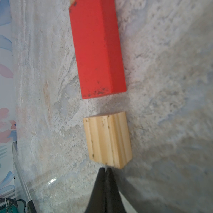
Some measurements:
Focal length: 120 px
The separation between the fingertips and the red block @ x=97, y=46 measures 88 millimeters.
